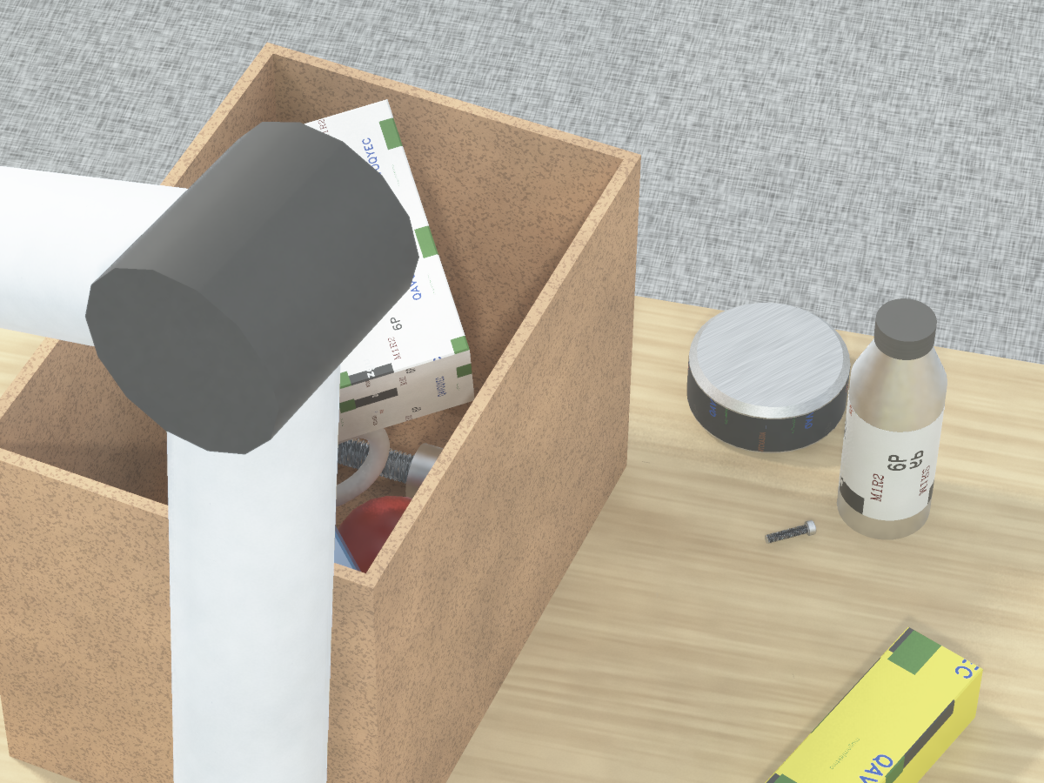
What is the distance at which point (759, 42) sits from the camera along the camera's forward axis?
349.5cm

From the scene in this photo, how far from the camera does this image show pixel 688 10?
3.526 metres

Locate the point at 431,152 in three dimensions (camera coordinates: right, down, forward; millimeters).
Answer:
(-45, -118, 1763)

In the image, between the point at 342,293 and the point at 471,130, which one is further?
the point at 471,130

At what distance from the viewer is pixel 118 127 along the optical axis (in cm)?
339.9

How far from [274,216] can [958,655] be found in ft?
2.447

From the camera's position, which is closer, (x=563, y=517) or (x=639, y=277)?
(x=563, y=517)

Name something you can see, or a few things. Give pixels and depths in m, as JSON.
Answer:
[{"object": "can", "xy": [767, 378], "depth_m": 1.869}]

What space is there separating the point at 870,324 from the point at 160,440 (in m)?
1.533

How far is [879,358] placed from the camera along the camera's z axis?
1765 millimetres

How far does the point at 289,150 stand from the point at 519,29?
243.3 centimetres

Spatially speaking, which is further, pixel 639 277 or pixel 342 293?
pixel 639 277

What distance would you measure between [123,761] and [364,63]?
6.035 feet

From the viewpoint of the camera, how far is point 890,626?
179.8 centimetres

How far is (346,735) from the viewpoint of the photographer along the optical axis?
1605 millimetres

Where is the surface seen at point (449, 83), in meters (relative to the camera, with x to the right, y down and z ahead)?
(-0.070, -0.297, 3.447)

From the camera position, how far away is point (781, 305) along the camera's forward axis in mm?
1906

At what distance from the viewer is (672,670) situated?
1777mm
